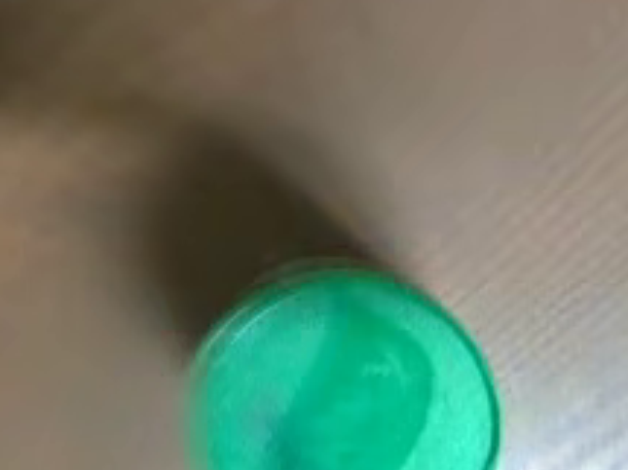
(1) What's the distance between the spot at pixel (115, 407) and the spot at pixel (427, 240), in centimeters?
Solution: 11
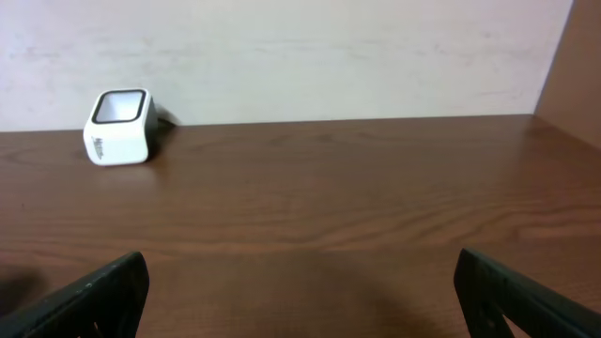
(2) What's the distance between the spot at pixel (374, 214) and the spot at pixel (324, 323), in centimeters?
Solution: 15
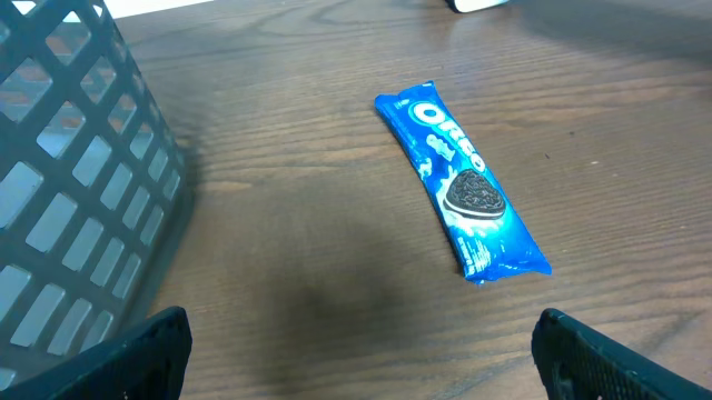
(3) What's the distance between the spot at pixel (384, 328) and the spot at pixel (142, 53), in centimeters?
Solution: 44
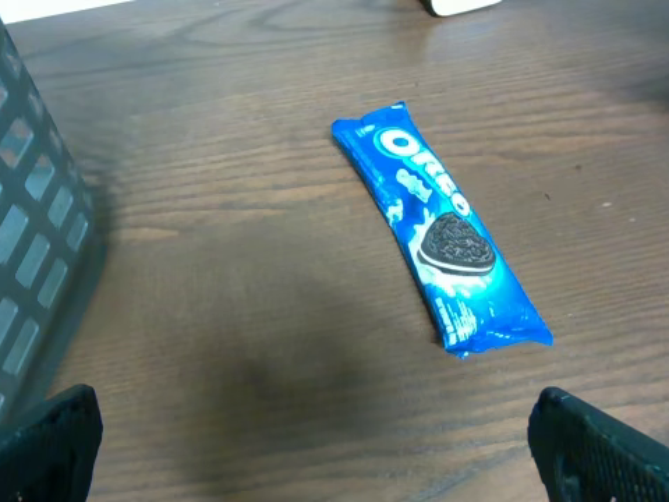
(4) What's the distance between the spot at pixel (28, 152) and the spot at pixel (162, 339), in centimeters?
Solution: 12
